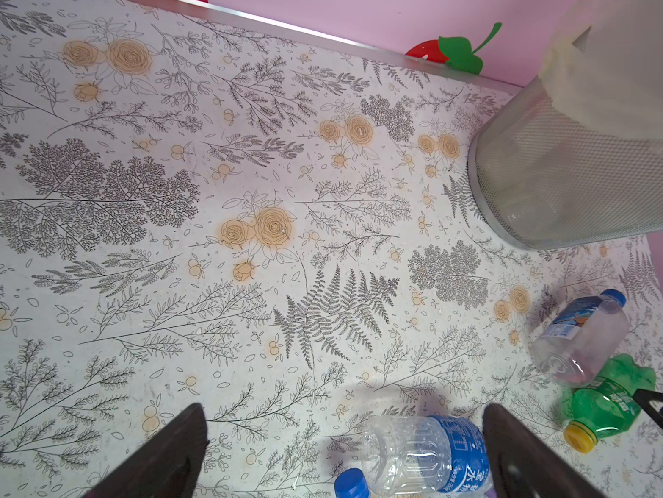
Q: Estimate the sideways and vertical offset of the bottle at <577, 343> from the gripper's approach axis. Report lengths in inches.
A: right: 11.6 inches, down: 6.8 inches
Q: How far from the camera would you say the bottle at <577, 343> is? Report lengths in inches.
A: approximately 14.4 inches
